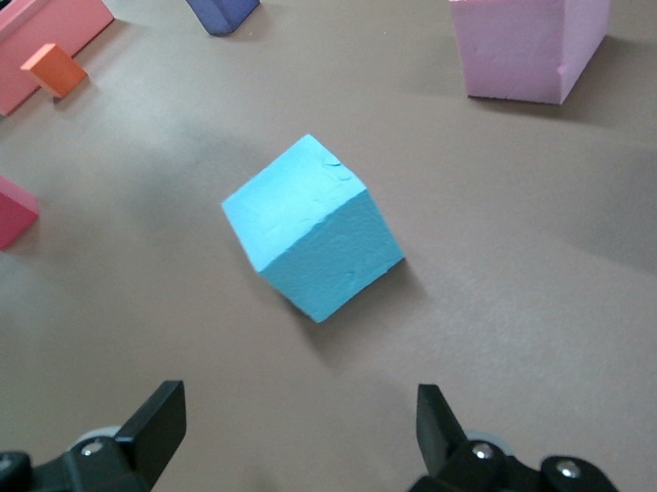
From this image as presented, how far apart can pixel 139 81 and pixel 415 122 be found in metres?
0.466

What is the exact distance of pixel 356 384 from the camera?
190 millimetres

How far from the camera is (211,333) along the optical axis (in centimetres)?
24.8

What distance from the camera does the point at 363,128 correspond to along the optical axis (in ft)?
0.949

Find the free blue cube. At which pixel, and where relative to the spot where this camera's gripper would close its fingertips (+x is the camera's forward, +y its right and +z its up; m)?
[313,227], offset (0.009, 0.003, 0.069)

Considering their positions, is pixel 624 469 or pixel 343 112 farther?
pixel 343 112

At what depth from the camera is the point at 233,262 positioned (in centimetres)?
27.4

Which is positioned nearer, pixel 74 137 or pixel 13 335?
pixel 13 335

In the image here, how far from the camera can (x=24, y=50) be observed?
76.2 cm

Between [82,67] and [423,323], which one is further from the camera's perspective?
[82,67]

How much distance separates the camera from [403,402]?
6.94 inches

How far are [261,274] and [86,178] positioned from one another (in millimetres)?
395

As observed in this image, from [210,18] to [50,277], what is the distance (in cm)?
36.1

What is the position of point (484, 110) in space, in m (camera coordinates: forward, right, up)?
(0.248, 0.096, 0.086)

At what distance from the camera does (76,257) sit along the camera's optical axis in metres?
0.374

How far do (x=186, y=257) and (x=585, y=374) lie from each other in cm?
25.8

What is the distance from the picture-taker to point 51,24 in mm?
770

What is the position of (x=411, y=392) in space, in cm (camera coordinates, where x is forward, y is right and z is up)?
(17.7, 3.6, -6.5)
